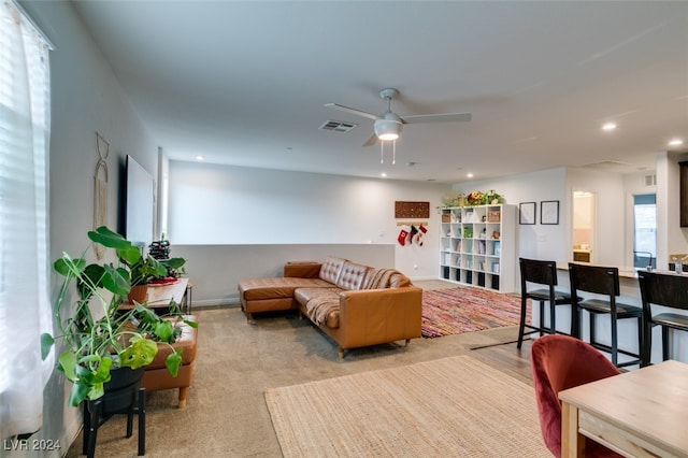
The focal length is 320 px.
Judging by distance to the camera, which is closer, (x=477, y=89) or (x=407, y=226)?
(x=477, y=89)

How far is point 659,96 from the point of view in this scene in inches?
111

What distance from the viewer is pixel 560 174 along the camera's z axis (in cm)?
596

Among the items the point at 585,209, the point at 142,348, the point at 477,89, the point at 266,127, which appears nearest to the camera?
the point at 142,348

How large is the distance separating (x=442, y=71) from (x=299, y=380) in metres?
2.78

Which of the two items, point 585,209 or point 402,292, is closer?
point 402,292

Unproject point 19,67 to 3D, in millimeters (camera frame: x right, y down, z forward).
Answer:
(-1308, -653, 1308)

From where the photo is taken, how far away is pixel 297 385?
8.84 feet

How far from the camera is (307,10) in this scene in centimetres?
182

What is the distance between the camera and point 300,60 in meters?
2.38

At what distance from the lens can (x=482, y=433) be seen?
206 cm

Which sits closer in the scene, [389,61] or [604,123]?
[389,61]

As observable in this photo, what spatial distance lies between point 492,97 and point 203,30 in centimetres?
242

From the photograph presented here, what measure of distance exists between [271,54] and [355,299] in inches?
88.0

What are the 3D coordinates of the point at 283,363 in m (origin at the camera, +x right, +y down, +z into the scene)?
(-0.59, 1.31, 3.14)

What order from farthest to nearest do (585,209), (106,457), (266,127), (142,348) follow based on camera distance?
(585,209), (266,127), (106,457), (142,348)

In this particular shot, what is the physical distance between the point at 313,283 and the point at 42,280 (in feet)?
11.9

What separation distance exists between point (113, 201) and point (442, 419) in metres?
3.07

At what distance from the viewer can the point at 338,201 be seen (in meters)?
7.48

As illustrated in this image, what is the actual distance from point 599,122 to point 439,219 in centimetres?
510

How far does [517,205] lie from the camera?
22.6ft

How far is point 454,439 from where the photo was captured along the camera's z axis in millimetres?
2008

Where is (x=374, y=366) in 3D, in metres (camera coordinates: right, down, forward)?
(0.29, 1.31, 3.11)
